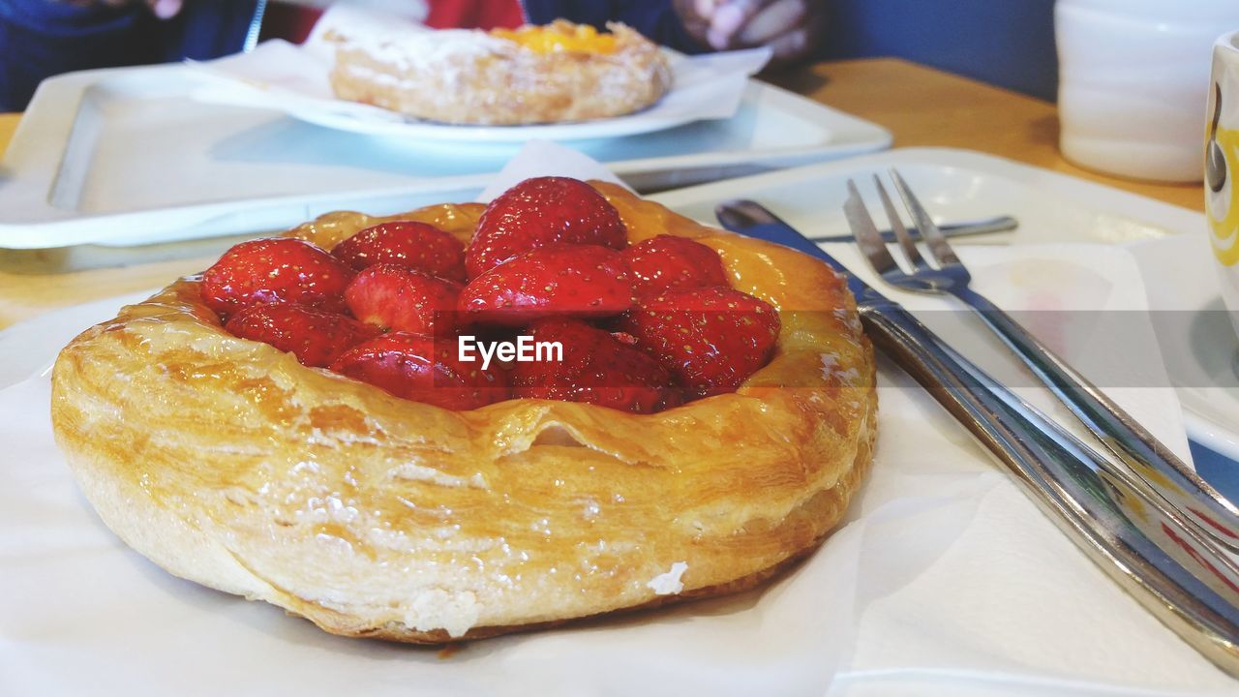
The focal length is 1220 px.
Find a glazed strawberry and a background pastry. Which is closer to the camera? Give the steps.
Glazed strawberry: at (423, 371), depth ≈ 20.0 cm
Background pastry: at (500, 72), depth ≈ 41.3 cm
Comparison: 20.0 < 41.3
Answer: glazed strawberry
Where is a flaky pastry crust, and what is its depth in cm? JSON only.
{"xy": [473, 474], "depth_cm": 18.3}
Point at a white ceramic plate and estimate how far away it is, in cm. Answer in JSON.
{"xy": [482, 129], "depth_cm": 40.7}
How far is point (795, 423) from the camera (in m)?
0.198
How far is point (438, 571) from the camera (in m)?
0.180
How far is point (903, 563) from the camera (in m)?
0.192
